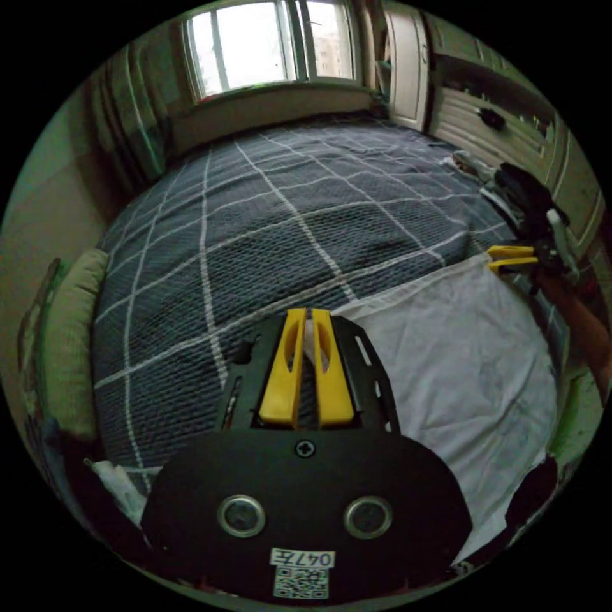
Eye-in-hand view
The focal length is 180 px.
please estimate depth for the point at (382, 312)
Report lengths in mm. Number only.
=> 216
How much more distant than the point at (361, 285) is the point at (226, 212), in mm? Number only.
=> 110
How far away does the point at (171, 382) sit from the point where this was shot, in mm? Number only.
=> 183
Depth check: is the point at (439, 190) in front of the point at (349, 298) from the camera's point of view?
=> no
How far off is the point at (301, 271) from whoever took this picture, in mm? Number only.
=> 247
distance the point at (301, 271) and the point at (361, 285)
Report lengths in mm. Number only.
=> 85
